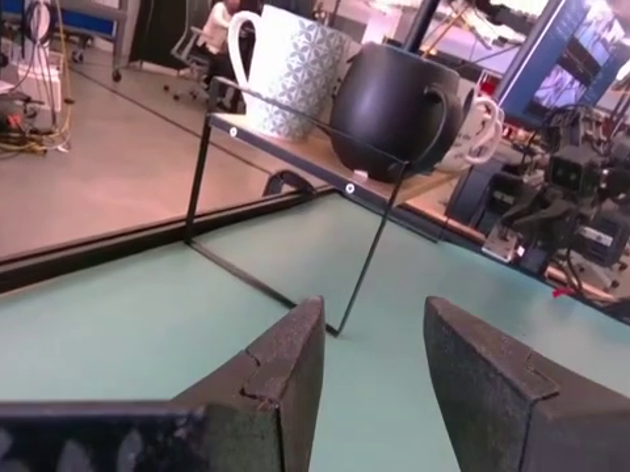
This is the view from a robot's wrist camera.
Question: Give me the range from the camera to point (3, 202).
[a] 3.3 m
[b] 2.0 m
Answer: [b] 2.0 m

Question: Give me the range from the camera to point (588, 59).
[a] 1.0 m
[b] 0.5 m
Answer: [a] 1.0 m

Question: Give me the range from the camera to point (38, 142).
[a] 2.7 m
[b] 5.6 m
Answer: [a] 2.7 m

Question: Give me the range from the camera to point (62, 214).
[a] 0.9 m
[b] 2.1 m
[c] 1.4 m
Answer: [b] 2.1 m

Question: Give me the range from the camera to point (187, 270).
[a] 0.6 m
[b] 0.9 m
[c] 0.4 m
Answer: [c] 0.4 m

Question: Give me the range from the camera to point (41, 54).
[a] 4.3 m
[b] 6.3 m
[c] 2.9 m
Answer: [c] 2.9 m

